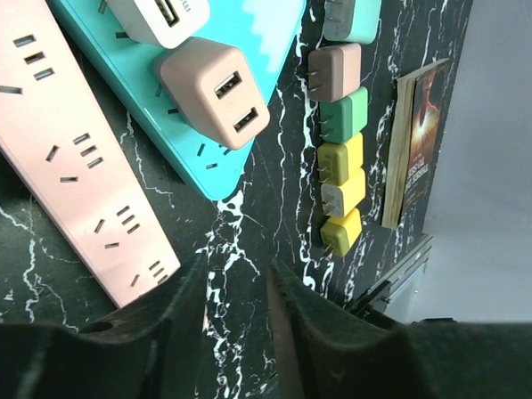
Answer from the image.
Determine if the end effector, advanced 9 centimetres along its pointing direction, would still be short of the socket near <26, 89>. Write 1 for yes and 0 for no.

0

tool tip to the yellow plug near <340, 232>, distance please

Around 25.0 centimetres

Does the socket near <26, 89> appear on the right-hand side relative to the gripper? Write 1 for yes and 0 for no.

0

